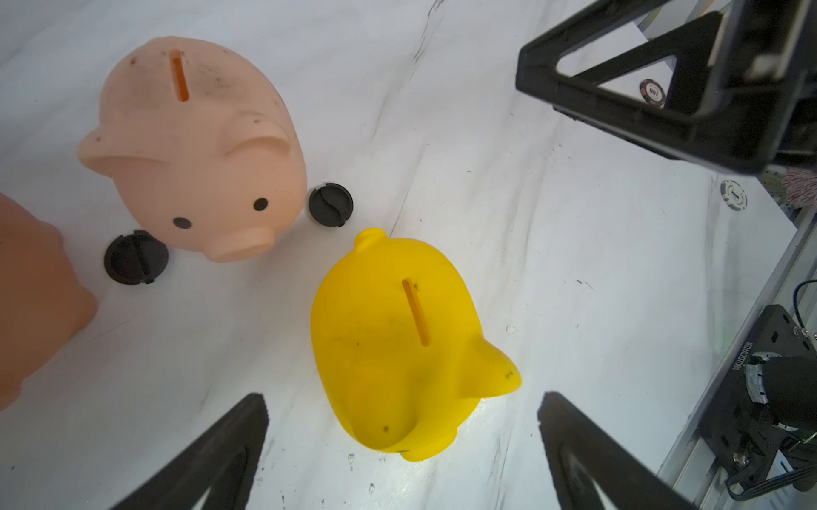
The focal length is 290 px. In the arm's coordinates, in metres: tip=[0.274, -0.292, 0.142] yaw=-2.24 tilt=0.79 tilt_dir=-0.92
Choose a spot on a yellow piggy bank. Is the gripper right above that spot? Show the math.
Yellow piggy bank: pixel (409, 365)
Where the gripper would land: (391, 396)
Offset right in the image ≈ 0.008 m
Offset up in the image ≈ 0.010 m
Image right, in the arm's axes = (cos(yaw), sin(yaw)) = (cos(-2.24), sin(-2.24)) = (-0.620, -0.784)
Image up, in the arm's axes = (-sin(yaw), cos(yaw)) = (0.784, -0.620)
Move = offset right · image right + offset up · image up = 0.008 · (-0.620, -0.784) + 0.010 · (0.784, -0.620) = (0.003, -0.012) m
Target = tip + move = (0.274, -0.292) + (0.003, -0.012) = (0.277, -0.304) m
Length of the move = √(0.003² + (-0.012)²) = 0.012 m
Lined up (within 0.02 m)? 0.012 < 0.02, so yes
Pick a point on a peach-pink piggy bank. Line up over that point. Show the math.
Peach-pink piggy bank: pixel (194, 145)
Where the gripper would land: (391, 396)
Offset right in the image ≈ -0.092 m
Offset up in the image ≈ 0.100 m
Image right, in the arm's axes = (cos(yaw), sin(yaw)) = (cos(-2.24), sin(-2.24)) = (-0.620, -0.784)
Image up, in the arm's axes = (-sin(yaw), cos(yaw)) = (0.784, -0.620)
Move = offset right · image right + offset up · image up = -0.092 · (-0.620, -0.784) + 0.100 · (0.784, -0.620) = (0.135, 0.010) m
Target = tip + move = (0.274, -0.292) + (0.135, 0.010) = (0.409, -0.282) m
Length of the move = √(0.135² + 0.010²) = 0.135 m
Already lined up (within 0.02 m)? 0.135 ≥ 0.02, so no
